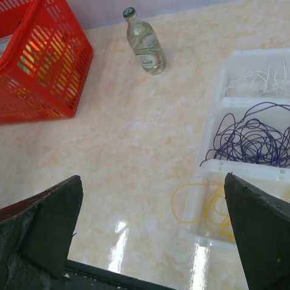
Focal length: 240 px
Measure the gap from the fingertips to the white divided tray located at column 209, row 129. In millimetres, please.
321

